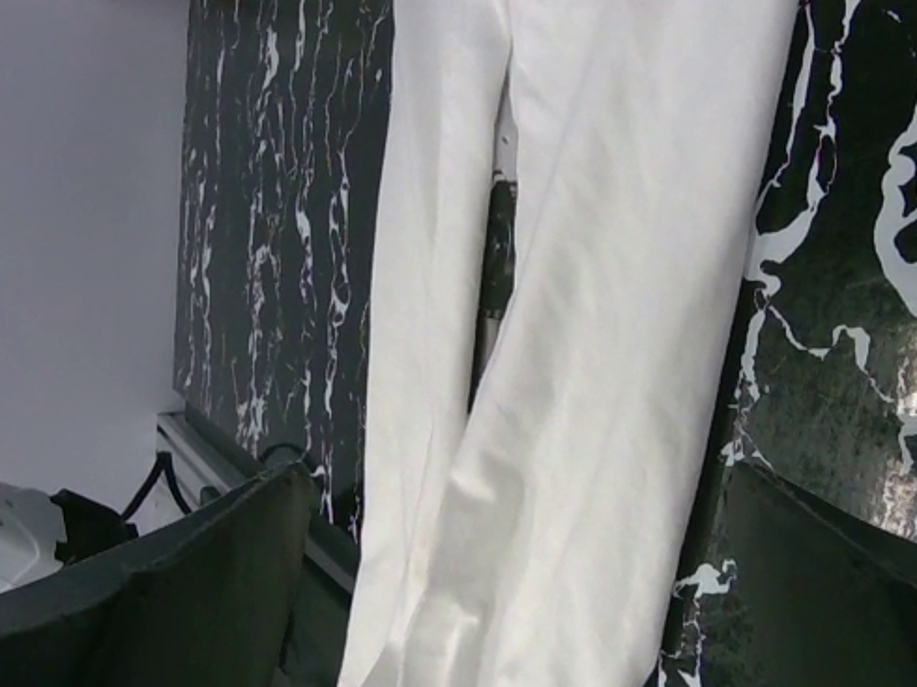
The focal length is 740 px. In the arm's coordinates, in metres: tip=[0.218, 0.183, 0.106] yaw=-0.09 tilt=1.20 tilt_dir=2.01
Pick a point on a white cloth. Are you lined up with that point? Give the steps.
White cloth: at (523, 532)
Going straight down, the gripper lands at: (776, 466)
Offset right in the picture ≈ -0.112 m
Offset up in the picture ≈ -0.029 m
Picture right, in the arm's axes = (cos(yaw), sin(yaw)) = (cos(-0.09), sin(-0.09)) = (0.996, -0.090)
Picture up, in the arm's axes = (-sin(yaw), cos(yaw)) = (0.090, 0.996)
Move = offset right · picture right + offset up · picture up = -0.112 · (0.996, -0.090) + (-0.029) · (0.090, 0.996) = (-0.114, -0.019) m
Goal = tip + move = (0.218, 0.183) + (-0.114, -0.019) = (0.104, 0.164) m
Length of the move = √((-0.114)² + (-0.019)²) = 0.116 m
Lined up (within 0.02 m)? 0.116 ≥ 0.02, so no
